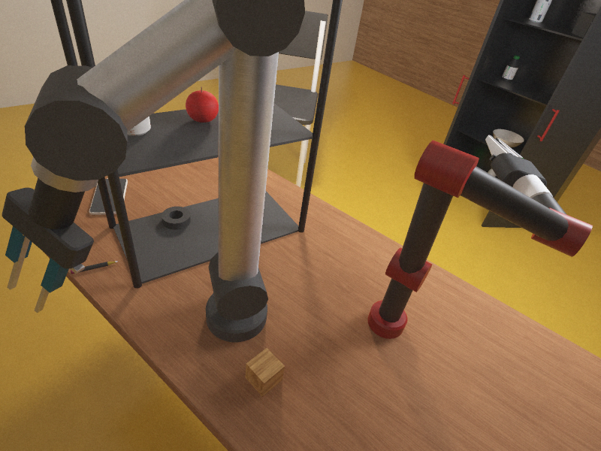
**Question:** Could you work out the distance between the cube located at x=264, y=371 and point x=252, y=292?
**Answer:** Estimated: 12.6 cm.

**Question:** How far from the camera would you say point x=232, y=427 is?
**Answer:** It's roughly 58.1 cm from the lens.

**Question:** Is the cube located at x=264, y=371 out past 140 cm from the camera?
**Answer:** No

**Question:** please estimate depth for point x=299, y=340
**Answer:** Estimated at 71.3 cm.

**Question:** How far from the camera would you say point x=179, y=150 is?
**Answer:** It's 68.2 cm away.

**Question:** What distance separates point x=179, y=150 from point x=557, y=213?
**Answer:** 62.1 cm or so.

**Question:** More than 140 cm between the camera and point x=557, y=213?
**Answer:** No

